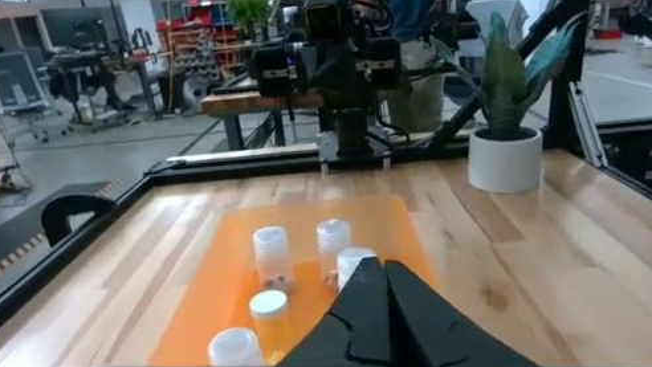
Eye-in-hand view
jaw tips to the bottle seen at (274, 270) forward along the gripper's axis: 10.5 inches.
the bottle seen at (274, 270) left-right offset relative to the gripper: 3.2 inches to the left.
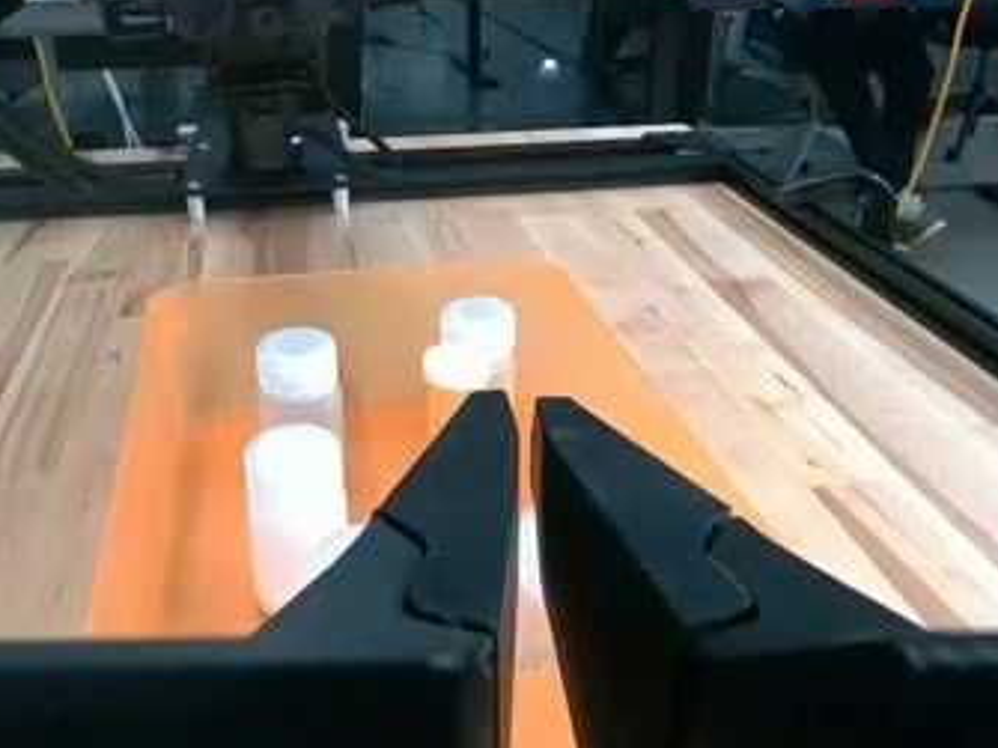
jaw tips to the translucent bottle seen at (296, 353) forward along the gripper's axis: 10.0 inches.
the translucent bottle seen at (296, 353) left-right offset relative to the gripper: 2.7 inches to the left.
